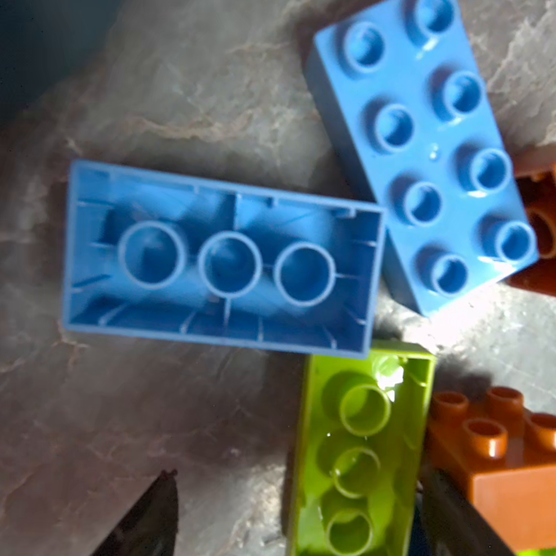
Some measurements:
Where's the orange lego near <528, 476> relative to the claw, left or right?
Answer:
Right
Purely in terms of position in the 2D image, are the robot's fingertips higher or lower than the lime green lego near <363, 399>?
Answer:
Lower
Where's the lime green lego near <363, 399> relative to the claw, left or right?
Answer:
Right
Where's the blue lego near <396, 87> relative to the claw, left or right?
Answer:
Right
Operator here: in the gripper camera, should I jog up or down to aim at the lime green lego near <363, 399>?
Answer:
Up
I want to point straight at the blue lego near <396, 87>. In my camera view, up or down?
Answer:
Up
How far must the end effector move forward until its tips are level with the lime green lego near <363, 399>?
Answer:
1.4 cm
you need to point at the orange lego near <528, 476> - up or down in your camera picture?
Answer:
Up
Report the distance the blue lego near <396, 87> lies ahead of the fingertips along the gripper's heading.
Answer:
3.0 cm
